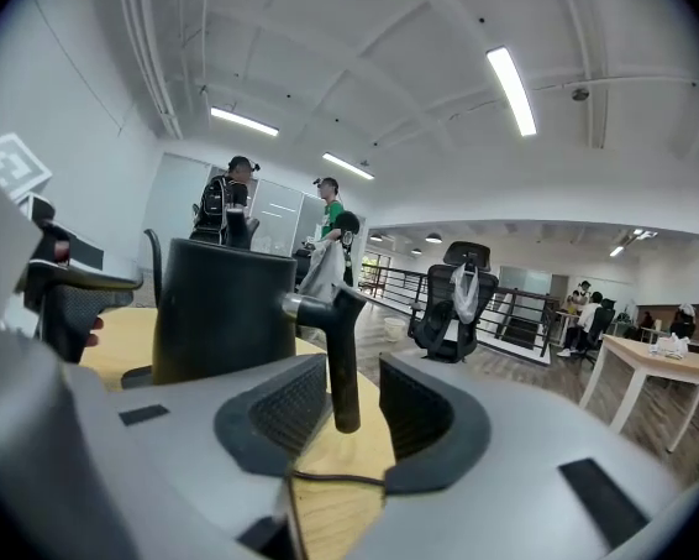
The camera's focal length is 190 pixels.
Range to the spot at 278,166?
Options: 1.92 m | 3.96 m
Answer: 3.96 m
Estimate depth: the spot at 484,307.
Options: 1.28 m | 2.73 m
Answer: 1.28 m
Please determine how far apart the spot at 429,223 and the spot at 353,151 are.
Options: 1.52 m | 8.06 m | 2.65 m | 4.62 m
Answer: 2.65 m
Distance of the spot at 284,230 from the lens?
Options: 4.40 m | 2.37 m
Answer: 4.40 m
Is the spot at 379,126 farther from the camera than the spot at 369,192, or is it the other way around?
Options: the spot at 369,192 | the spot at 379,126
Answer: the spot at 369,192
Quick check: how far is the spot at 379,126 from the spot at 369,192?
Options: 1.16 m | 2.23 m
Answer: 2.23 m
how far away is the spot at 353,151 from the camera in this shot
Options: 1.90 m | 4.17 m | 2.81 m
Answer: 4.17 m
Camera-to-spot at 429,223 range?
Options: 2.58 m | 3.95 m
Answer: 3.95 m
